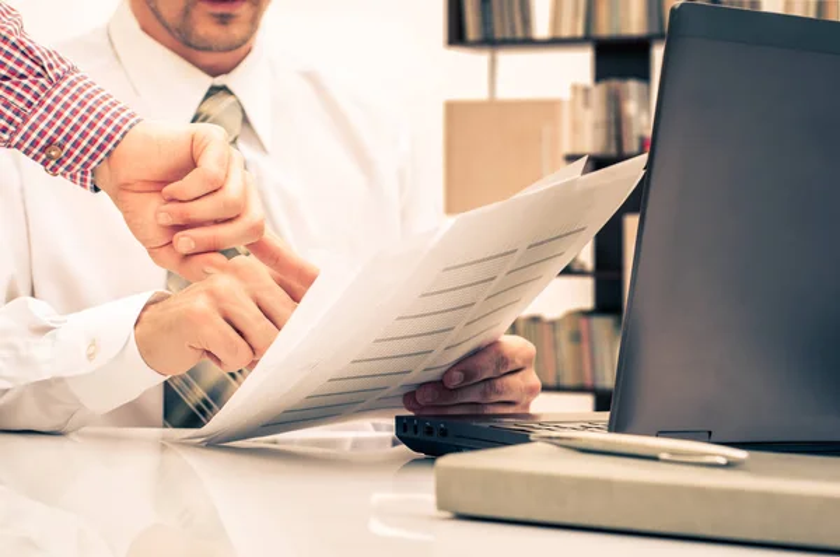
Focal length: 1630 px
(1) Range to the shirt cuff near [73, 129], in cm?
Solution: Roughly 113.2 cm.
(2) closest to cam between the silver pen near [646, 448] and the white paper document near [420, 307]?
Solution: The silver pen.
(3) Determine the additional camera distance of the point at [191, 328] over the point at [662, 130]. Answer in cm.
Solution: Roughly 24.2 cm.
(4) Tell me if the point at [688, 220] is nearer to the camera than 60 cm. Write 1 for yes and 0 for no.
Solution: 0
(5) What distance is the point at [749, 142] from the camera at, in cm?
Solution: Roughly 88.3 cm.
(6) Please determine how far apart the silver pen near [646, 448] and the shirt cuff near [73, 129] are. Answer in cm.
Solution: Roughly 51.5 cm.
